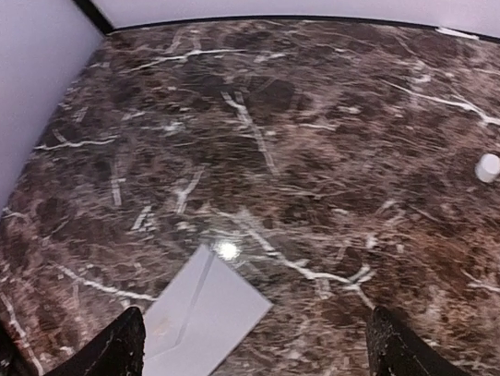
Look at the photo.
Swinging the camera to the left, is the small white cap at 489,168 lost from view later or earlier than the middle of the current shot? earlier
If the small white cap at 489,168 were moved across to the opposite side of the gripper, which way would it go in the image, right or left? left
